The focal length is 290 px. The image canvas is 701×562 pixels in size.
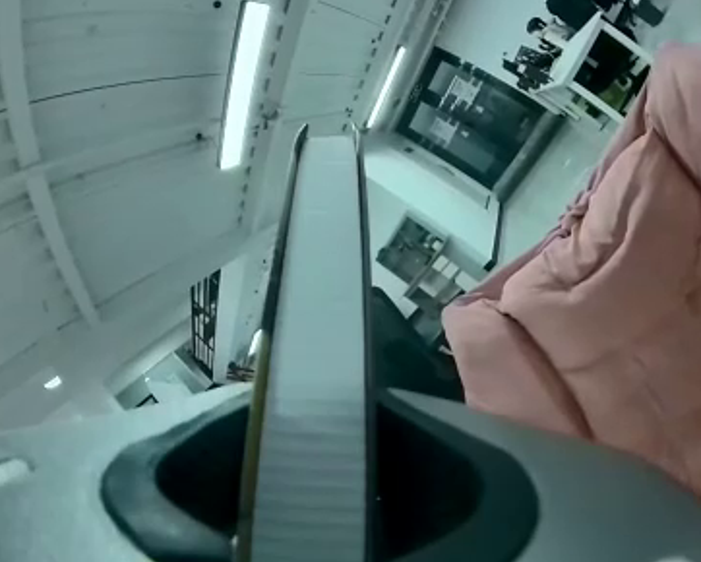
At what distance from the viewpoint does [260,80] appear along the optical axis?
2.188 metres

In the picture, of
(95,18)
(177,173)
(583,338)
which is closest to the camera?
(583,338)

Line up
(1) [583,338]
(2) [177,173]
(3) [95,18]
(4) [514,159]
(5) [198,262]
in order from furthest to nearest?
(4) [514,159] → (5) [198,262] → (2) [177,173] → (3) [95,18] → (1) [583,338]

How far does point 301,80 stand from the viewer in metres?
2.646

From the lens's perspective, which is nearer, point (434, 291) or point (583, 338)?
point (583, 338)

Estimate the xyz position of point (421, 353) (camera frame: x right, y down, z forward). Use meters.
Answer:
(0.311, 0.321, 1.276)

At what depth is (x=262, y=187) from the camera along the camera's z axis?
306.5 centimetres

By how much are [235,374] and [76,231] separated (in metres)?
4.799

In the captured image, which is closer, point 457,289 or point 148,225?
point 148,225

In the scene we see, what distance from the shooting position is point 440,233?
3601 millimetres

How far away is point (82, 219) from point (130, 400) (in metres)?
5.148

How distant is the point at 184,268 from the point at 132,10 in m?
2.458

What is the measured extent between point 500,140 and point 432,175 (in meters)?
1.570

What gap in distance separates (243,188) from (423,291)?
8.860ft

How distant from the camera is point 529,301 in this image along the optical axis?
469 mm

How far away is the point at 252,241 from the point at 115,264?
1762mm

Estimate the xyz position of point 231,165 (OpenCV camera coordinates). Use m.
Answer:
(-0.939, -0.904, 2.068)

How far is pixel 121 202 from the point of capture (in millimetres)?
1809

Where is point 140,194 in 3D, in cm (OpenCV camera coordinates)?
(-169.0, -66.4, 193.2)

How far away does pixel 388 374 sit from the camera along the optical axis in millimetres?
1329

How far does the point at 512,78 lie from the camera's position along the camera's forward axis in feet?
12.765

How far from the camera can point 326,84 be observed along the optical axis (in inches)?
120.39

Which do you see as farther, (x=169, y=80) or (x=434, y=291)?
(x=434, y=291)
